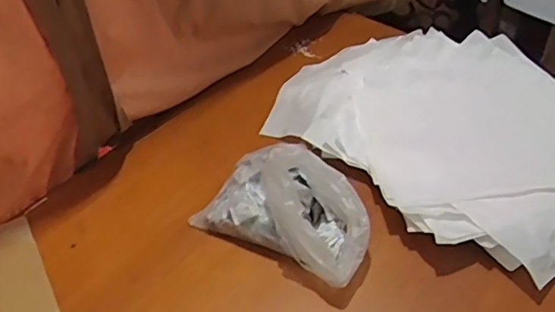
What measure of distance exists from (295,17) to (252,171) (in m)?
0.43

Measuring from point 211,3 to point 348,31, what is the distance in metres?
0.34

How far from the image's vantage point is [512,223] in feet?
2.40

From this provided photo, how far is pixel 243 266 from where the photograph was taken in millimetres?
789

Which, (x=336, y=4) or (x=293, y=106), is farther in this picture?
(x=336, y=4)

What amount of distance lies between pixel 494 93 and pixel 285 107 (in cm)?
38.3

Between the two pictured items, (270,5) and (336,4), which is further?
(336,4)

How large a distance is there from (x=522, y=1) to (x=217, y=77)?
2.376 feet

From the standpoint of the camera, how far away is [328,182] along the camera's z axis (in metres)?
0.77

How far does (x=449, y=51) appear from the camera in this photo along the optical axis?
0.99 metres

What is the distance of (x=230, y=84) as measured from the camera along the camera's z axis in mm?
1073

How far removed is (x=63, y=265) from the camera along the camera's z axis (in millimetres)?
800

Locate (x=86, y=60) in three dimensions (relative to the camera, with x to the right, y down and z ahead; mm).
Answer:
(-271, -136, 773)

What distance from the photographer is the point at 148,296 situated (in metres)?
0.78

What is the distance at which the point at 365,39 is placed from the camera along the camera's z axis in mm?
1095

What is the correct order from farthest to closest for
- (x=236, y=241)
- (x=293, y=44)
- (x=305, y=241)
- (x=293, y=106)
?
(x=293, y=44), (x=293, y=106), (x=236, y=241), (x=305, y=241)

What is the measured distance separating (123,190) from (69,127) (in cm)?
13.1

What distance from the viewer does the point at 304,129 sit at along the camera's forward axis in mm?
919

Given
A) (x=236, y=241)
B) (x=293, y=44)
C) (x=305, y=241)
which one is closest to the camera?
(x=305, y=241)

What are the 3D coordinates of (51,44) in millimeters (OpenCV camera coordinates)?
(-310, -153, 746)

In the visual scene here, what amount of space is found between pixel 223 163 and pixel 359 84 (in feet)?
0.93

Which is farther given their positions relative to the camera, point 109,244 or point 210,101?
point 210,101

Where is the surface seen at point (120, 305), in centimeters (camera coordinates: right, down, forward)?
(-22.0, 21.0, 76.3)
